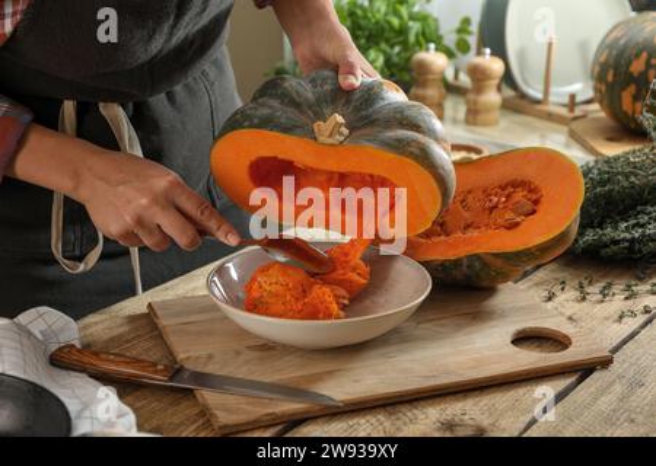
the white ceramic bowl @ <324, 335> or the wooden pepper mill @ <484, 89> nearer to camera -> the white ceramic bowl
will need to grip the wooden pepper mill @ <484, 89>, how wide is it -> 0.05 metres
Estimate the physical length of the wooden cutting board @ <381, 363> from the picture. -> 0.38 metres
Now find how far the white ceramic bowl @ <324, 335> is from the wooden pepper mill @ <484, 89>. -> 1.30 metres
